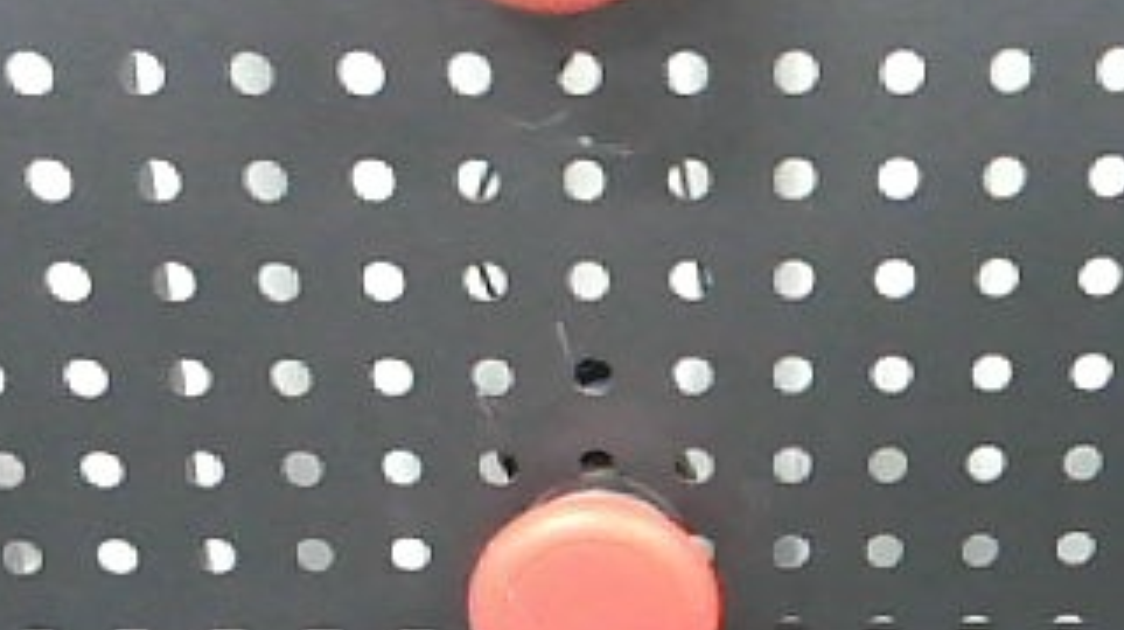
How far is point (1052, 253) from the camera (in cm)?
26.3
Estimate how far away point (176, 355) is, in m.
0.27
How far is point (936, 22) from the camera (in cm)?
24.9
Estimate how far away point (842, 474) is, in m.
0.28
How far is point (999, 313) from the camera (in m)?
0.27
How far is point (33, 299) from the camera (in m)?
0.27
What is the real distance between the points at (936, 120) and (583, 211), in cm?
5.5
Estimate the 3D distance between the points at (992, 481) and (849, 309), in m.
0.04
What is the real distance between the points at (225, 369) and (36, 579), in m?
0.05
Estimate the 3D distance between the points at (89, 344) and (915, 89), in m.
0.13
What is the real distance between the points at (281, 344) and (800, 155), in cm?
8.5
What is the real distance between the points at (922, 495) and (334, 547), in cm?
9.7
